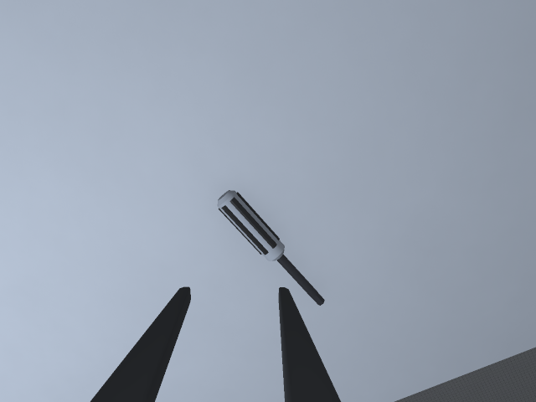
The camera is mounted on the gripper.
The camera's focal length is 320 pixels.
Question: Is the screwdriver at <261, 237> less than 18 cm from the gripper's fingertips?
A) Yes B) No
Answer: A

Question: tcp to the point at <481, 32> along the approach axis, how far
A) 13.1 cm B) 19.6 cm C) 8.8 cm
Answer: A

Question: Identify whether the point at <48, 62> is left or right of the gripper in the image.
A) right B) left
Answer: B

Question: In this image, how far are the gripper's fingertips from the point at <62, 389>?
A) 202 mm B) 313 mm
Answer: B

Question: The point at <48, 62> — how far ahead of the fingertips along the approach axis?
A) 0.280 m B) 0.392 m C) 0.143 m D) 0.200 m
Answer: C

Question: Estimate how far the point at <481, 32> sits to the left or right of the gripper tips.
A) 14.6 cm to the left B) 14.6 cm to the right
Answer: B

